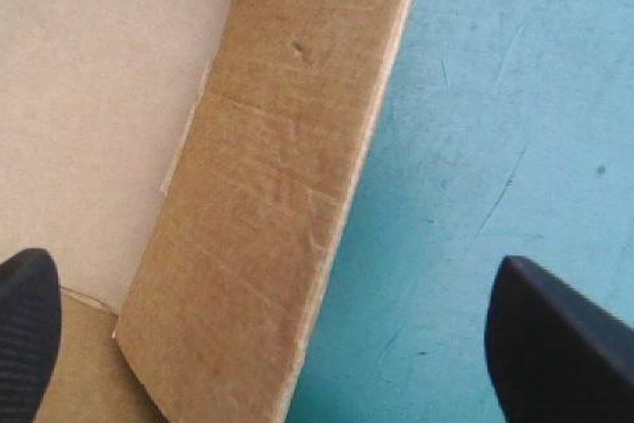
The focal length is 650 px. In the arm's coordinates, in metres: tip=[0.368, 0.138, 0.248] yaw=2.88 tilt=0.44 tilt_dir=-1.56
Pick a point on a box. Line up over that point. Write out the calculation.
Box: pixel (120, 52)
Going straight down, the gripper lands at: (292, 264)
Offset right in the image ≈ -0.090 m
Offset up in the image ≈ 0.074 m
Image right, in the arm's axes = (cos(yaw), sin(yaw)) = (cos(2.88), sin(2.88)) = (-0.966, 0.259)
Image up, in the arm's axes = (-sin(yaw), cos(yaw)) = (-0.259, -0.966)
Move = offset right · image right + offset up · image up = -0.090 · (-0.966, 0.259) + 0.074 · (-0.259, -0.966) = (0.068, -0.095) m
Target = tip + move = (0.368, 0.138) + (0.068, -0.095) = (0.436, 0.043) m
Distance to move = √(0.068² + (-0.095)²) = 0.117 m
Lined up to begin with (within 0.02 m)? 0.117 ≥ 0.02, so no
